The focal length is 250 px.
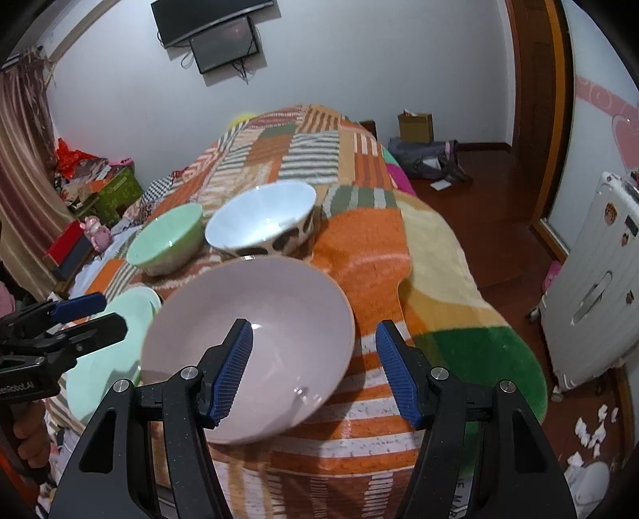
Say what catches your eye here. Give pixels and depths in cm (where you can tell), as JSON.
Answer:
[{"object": "white suitcase", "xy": [599, 304]}, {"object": "pink bowl", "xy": [256, 319]}, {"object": "mint plate", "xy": [120, 351], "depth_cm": 21.7}]

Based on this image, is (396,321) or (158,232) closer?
(396,321)

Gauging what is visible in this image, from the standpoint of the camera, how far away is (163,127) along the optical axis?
132.6cm

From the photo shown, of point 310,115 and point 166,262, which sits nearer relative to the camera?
point 166,262

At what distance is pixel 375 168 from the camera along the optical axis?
18.74 inches

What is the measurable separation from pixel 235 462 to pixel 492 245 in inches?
49.72

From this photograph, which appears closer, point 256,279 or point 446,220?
point 256,279

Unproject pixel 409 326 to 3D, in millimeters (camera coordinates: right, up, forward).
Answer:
(64, -41, 151)

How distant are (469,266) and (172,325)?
1.098 metres

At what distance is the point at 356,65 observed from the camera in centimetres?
116.1

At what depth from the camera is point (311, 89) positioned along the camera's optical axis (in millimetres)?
1282

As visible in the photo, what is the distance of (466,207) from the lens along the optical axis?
1166mm

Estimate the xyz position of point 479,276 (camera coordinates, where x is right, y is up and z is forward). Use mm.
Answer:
(710, -48, 874)

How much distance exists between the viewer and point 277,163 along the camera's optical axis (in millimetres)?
507

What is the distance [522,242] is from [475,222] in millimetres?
290

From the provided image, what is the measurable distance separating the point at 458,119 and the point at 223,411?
2104mm

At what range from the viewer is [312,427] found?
13.0 cm

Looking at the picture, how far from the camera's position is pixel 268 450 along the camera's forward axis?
123mm
